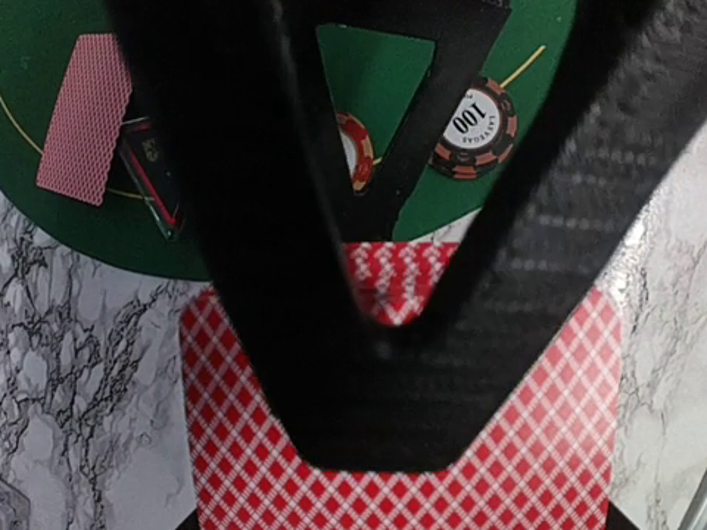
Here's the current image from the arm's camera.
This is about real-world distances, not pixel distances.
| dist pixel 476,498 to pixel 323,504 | 22 millimetres |
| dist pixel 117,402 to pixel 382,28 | 225 millimetres |
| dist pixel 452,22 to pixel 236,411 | 103 millimetres |
